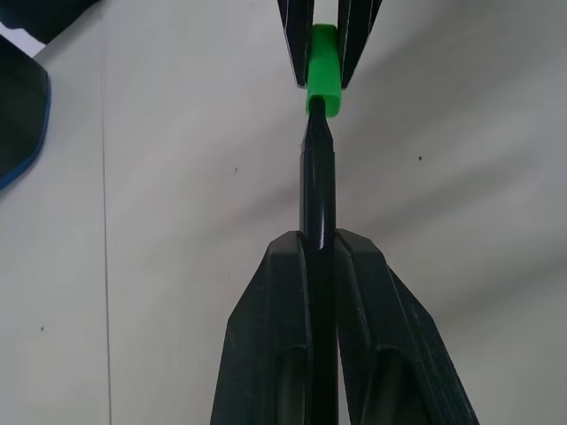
<question>Who's closer to the camera, the spot at (418, 233) or the marker at (317, 190)?</question>
<answer>The marker at (317, 190).</answer>
<question>Less than 21 centimeters from the camera: is that where the cap at (324, 72) is? Yes or no?</question>
<answer>Yes.</answer>
<question>The spot at (324, 245) is how far from the camera?</question>
<answer>Around 9.0 centimeters.</answer>
<question>The marker at (317, 190) from the cap at (324, 72), distance?</question>
<answer>Around 3.8 centimeters.</answer>
<question>how far is it the spot at (418, 233) to the spot at (435, 212)</question>
<answer>Around 1.2 centimeters.</answer>
<question>Estimate the distance between the camera and the spot at (480, 165).</question>
<answer>Around 15.7 centimeters.</answer>
<question>For this image, determine the depth of the spot at (450, 185).</question>
<answer>Around 16.0 centimeters.</answer>
